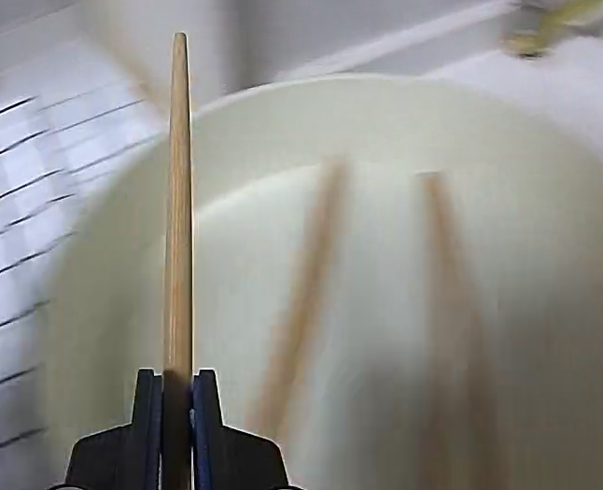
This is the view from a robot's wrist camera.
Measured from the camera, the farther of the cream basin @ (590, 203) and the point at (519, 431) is the cream basin @ (590, 203).
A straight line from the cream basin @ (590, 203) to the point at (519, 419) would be 12.6 cm long.
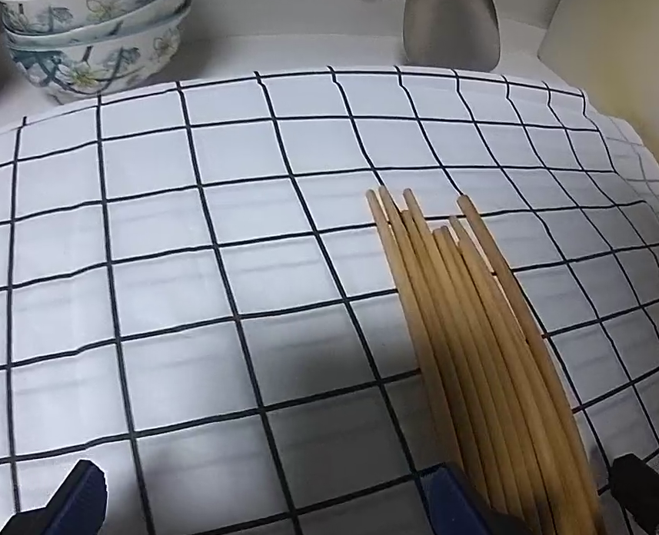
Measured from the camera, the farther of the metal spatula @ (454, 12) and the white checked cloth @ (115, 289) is the metal spatula.
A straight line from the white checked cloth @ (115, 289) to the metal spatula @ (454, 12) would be 30.4 cm long.
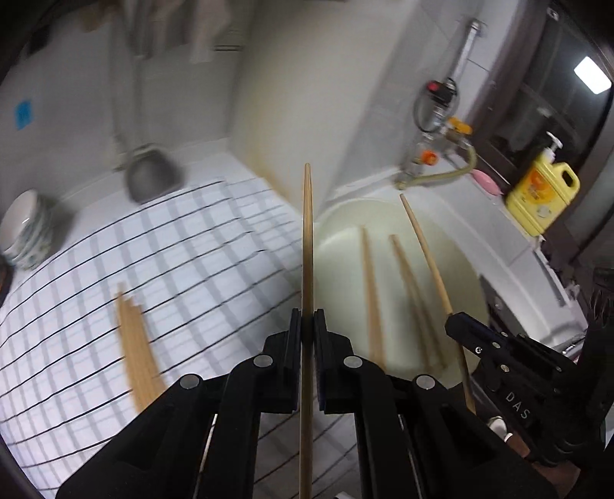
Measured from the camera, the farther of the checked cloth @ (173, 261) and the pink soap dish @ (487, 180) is the pink soap dish.
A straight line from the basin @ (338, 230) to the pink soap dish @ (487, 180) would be 44.7 cm long.
